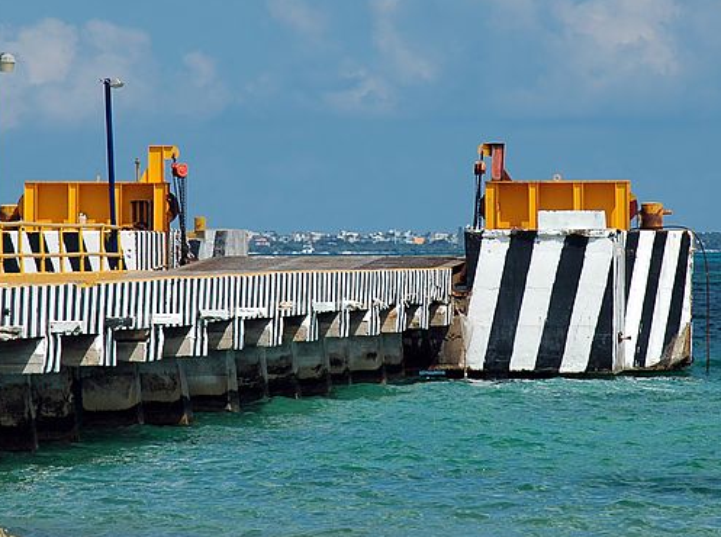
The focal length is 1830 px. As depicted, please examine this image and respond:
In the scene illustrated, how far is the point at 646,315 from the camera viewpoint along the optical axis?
139ft

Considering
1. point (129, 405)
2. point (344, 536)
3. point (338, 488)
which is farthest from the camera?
point (129, 405)

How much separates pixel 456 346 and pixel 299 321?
5811mm

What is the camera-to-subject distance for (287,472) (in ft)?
88.1

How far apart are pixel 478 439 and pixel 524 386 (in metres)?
8.72

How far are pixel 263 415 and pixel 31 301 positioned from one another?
9.13m

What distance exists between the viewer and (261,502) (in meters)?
23.9

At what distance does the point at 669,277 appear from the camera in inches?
1687

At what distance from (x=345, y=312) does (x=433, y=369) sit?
186 inches

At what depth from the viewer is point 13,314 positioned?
86.5 ft

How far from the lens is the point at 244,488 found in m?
25.2

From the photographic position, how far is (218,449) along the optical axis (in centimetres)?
2968

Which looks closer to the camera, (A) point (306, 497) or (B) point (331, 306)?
(A) point (306, 497)

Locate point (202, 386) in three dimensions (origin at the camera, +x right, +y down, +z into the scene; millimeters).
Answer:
(-3042, 2275, 35297)

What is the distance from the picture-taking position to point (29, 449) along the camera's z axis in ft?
93.9

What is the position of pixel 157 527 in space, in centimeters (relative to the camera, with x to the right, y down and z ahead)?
(-240, 306, 2170)

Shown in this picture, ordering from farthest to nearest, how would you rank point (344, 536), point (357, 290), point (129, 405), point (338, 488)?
point (357, 290), point (129, 405), point (338, 488), point (344, 536)

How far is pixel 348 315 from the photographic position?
3929 cm

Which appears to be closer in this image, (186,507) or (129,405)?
(186,507)

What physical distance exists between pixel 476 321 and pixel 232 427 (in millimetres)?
10217

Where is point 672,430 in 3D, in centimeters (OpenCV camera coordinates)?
(556, 288, 3255)

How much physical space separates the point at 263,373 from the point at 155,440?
7.14 m

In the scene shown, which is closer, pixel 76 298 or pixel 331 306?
pixel 76 298
